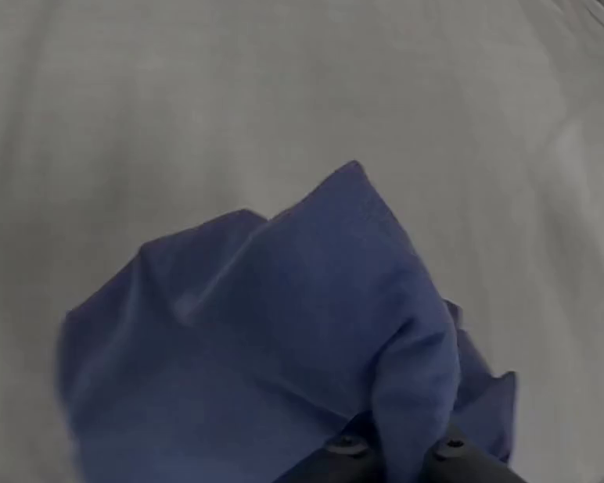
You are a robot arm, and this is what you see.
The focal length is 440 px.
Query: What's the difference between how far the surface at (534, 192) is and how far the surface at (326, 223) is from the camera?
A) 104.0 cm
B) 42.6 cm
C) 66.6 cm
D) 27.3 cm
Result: D
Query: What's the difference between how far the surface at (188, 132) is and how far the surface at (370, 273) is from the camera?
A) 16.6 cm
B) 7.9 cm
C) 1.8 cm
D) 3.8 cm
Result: A
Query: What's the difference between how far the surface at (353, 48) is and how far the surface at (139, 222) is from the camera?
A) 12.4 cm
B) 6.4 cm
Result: A
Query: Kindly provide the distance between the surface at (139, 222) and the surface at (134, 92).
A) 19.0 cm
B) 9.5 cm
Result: B
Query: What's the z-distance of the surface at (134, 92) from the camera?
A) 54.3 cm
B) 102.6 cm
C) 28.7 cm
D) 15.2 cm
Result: C
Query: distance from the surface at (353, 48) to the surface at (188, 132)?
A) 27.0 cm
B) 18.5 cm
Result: B
